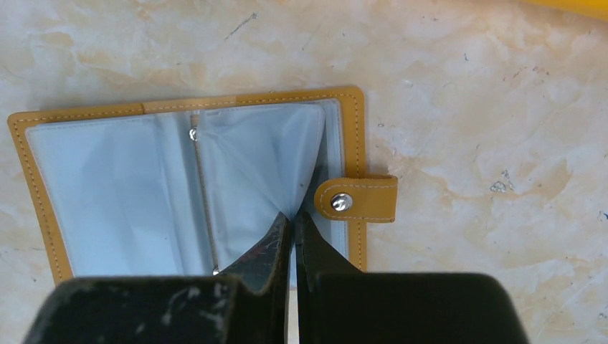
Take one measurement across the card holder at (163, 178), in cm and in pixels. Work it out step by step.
Physical size: about 17.7 cm
Opposite edges: (34, 202), (381, 176)
Apparent size = sqrt((381 - 34)^2 + (202 - 176)^2) = 348 px
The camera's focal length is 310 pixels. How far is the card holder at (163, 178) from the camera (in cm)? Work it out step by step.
Depth = focal length * physical size / apparent size = 310 * 17.7 / 348 = 15.8 cm
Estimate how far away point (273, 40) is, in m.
0.14
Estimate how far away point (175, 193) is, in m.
0.15
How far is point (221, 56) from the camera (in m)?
0.14
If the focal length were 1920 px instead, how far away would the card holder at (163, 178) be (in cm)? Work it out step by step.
Depth = focal length * physical size / apparent size = 1920 * 17.7 / 348 = 97.7 cm
